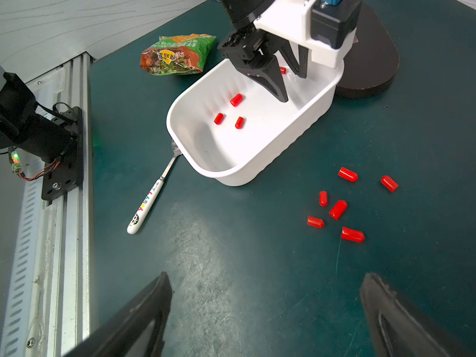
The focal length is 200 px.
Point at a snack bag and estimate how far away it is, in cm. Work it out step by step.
Pixel: (178, 55)
Edges: (141, 55), (207, 53)
Size in the image = √((207 - 141)² + (55 - 53)²) = 66 px
Physical size ≈ 12.1 cm
Depth = focal length × physical size / size in the image = 200 × 12.1 / 66 = 36.7 cm
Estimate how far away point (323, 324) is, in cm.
21.5
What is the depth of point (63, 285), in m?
0.287
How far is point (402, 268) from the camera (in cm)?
22.3
